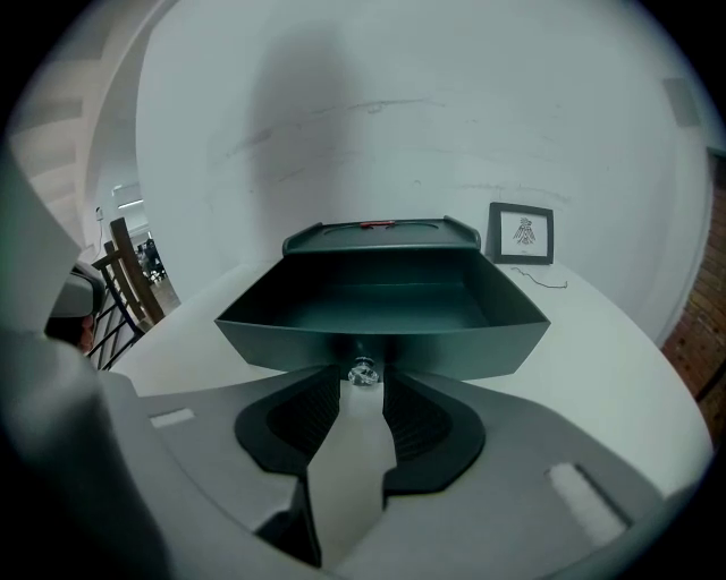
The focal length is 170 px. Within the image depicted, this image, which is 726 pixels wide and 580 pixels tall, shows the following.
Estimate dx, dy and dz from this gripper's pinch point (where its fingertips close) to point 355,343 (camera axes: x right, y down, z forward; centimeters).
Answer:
(0.1, -1.6, 0.3)

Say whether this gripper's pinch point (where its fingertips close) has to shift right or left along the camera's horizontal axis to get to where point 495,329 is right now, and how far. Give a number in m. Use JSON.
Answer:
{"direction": "right", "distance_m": 0.094}

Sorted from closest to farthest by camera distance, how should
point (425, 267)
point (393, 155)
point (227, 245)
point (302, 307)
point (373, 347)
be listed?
1. point (373, 347)
2. point (302, 307)
3. point (425, 267)
4. point (393, 155)
5. point (227, 245)

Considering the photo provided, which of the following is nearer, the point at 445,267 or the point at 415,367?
the point at 415,367

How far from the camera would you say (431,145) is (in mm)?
228

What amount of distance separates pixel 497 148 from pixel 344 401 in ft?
1.38

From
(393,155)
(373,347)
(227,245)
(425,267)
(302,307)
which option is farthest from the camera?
(227,245)

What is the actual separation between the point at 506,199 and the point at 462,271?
0.20 meters

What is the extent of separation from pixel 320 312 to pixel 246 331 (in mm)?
81

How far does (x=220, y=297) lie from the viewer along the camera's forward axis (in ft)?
0.90

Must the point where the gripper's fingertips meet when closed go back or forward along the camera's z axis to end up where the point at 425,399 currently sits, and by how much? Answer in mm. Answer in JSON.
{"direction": "back", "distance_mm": 47}

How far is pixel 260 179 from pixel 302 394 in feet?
1.33

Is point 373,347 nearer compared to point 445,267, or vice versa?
point 373,347

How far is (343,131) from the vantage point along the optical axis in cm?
23.7

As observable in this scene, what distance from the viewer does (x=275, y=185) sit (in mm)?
298

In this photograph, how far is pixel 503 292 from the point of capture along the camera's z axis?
12.9 cm

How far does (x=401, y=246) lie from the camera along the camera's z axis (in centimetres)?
18.6

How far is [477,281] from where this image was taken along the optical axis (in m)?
0.18

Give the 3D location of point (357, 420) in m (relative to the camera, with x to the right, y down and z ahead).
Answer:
(-0.005, 0.096, 0.105)

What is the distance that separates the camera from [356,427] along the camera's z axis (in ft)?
0.33

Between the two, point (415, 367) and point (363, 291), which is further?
point (363, 291)

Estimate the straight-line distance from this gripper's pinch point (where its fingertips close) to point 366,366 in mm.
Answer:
9

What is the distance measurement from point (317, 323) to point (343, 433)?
10.3 centimetres

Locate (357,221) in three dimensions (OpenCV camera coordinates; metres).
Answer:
(-0.012, -0.126, 0.314)

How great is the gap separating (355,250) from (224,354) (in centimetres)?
20.4

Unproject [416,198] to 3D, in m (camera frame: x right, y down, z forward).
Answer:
(0.093, -0.158, 0.278)

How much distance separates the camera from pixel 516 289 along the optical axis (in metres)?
0.11
